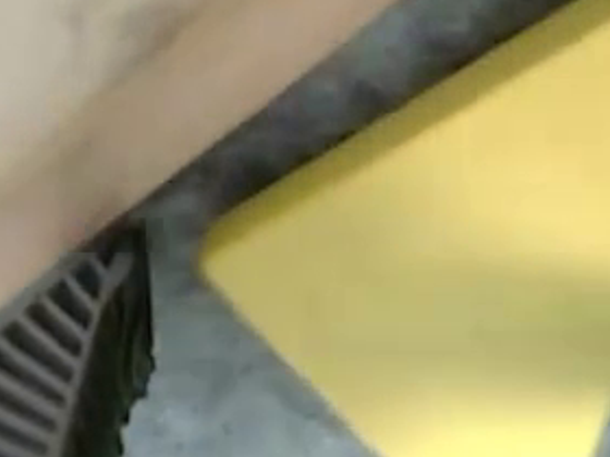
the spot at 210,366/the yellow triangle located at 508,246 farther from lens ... the spot at 210,366
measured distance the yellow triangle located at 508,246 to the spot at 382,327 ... 0.7 inches
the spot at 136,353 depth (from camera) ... 4.6 inches
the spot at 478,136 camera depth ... 4.1 inches
